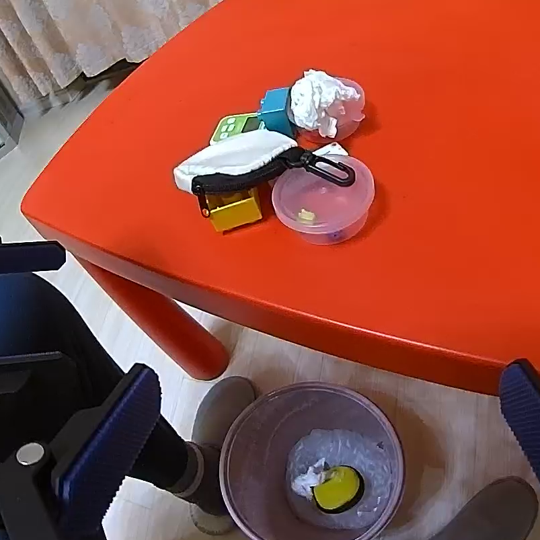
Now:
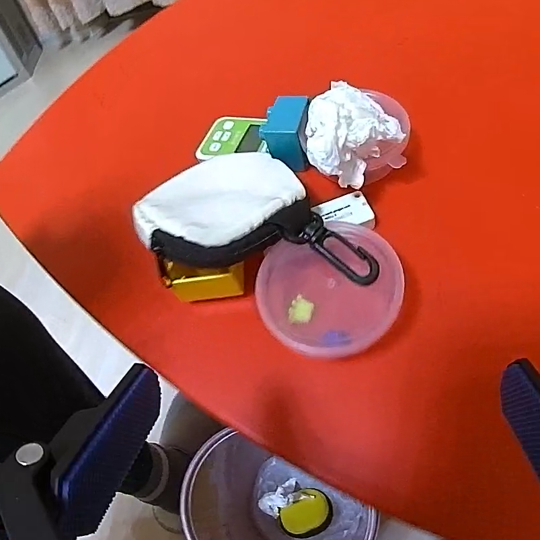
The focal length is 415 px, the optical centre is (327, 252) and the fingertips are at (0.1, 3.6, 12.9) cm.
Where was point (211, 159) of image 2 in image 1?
[223, 141]
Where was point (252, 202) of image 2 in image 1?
[261, 151]
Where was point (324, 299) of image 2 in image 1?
[321, 200]
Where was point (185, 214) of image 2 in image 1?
[215, 163]
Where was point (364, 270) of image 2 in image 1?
[345, 175]
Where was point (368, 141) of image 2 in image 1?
[335, 102]
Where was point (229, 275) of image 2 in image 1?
[252, 199]
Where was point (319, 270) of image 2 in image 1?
[314, 184]
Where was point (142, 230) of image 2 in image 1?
[184, 181]
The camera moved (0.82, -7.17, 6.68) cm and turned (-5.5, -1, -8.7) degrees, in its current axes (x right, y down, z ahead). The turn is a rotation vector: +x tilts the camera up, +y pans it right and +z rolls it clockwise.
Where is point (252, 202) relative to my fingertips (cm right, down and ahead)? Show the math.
Match in image 1: (261, 151)
Lens distortion: small
Corrected for the turn = (261, 151) rotated by (5.5, 1, 8.7) degrees = (286, 99)
Disparity in y = 99 - 202 = -103 px
Pixels from centre = 99 - 252 = -153 px
Depth = (focal length * move down - pixels from centre * move ahead) / disparity = (415 * (-7.17) - (-153) * 6.68) / (-103) = (-2975.55 - (-1022.04)) / (-103) = -1953.51 / (-103) = 19.0 cm
Right of the camera = (x - centre x) * depth / focal length = (252 - 327) * 19.0 / 415 = -3.4 cm
Down from the camera = (y - centre y) * depth / focal length = (202 - 252) * 19.0 / 415 = -2.3 cm
Offset = (right, down, depth) - fingertips = (-3.4, -2.3, 19.0) - (0.1, 3.6, 12.9) = (-3.5, -5.9, 6.1) cm
Would the fingertips close on that exact spot? no
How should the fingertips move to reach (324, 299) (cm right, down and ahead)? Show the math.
Match in image 1: (321, 200)
Lens distortion: small
Corrected for the turn = (321, 200) rotated by (5.5, 1, 8.7) degrees = (339, 159)
Disparity in y = 159 - 299 = -140 px
Pixels from centre = 159 - 252 = -93 px
Depth = (focal length * move down - pixels from centre * move ahead) / disparity = (415 * (-7.17) - (-93) * 6.68) / (-140) = (-2975.55 - (-621.24)) / (-140) = -2354.31 / (-140) = 16.8 cm
Right of the camera = (x - centre x) * depth / focal length = (324 - 327) * 16.8 / 415 = -0.1 cm
Down from the camera = (y - centre y) * depth / focal length = (299 - 252) * 16.8 / 415 = 1.9 cm
Offset = (right, down, depth) - fingertips = (-0.1, 1.9, 16.8) - (0.1, 3.6, 12.9) = (-0.2, -1.7, 3.9) cm
Would the fingertips close on that exact spot? no
